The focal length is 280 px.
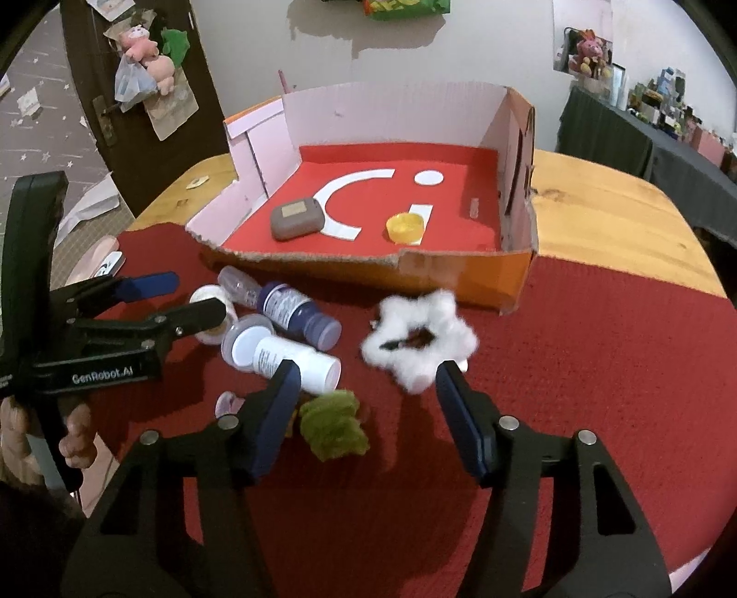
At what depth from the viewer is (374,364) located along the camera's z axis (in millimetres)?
159

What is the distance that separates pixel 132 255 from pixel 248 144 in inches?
9.62

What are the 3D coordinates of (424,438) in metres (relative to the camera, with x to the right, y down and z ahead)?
(0.031, 0.076, 0.133)

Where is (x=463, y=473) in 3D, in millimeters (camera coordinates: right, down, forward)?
(49, 91, 117)

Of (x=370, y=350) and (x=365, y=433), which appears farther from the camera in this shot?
(x=370, y=350)

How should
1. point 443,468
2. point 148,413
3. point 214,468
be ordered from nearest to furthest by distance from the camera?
point 214,468, point 443,468, point 148,413

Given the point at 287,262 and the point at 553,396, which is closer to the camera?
the point at 553,396

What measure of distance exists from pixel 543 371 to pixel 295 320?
0.15m

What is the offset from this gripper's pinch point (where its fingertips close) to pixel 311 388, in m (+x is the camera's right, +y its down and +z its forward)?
(-0.031, 0.014, 0.014)

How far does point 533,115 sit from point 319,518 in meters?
0.26

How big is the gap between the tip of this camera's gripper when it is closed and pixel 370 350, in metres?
0.03

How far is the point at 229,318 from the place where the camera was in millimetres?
183

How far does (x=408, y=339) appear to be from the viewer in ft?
0.55

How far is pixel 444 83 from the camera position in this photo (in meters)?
0.23

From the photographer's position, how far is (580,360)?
14.0 centimetres

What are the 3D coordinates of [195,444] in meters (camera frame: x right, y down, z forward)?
(-0.047, 0.041, 0.059)

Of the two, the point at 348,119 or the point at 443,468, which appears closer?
the point at 443,468

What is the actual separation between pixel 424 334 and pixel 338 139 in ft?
0.92

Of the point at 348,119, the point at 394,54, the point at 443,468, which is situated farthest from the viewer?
the point at 394,54

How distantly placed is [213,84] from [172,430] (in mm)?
1825

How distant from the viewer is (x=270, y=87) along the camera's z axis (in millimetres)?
1144

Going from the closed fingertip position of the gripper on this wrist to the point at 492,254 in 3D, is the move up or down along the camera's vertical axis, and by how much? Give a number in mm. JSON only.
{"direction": "up", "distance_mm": 56}

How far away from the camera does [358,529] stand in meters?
0.10

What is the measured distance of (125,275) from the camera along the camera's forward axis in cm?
28.4

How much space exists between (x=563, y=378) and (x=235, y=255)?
235mm

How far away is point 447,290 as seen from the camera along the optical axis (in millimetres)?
166

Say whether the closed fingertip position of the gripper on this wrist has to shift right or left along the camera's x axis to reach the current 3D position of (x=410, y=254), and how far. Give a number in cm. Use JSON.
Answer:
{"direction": "right", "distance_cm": 2.1}
